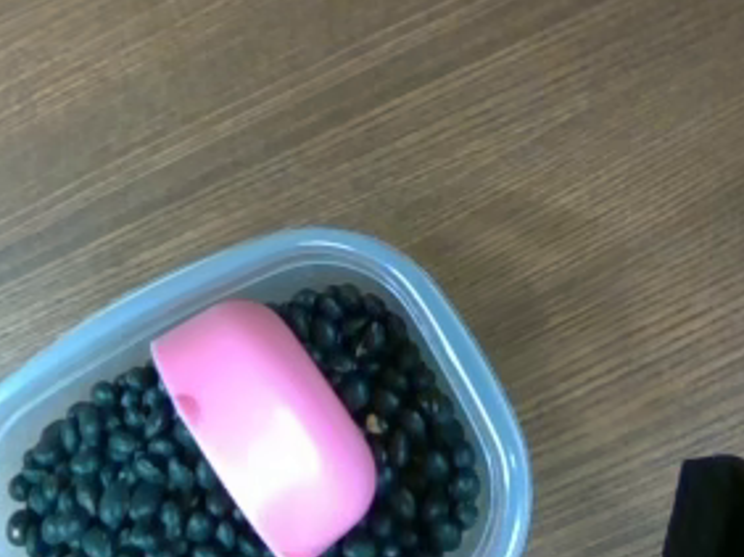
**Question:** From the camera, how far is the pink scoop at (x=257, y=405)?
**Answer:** 8.5 in.

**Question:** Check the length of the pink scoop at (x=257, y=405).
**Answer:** 2.8 in.

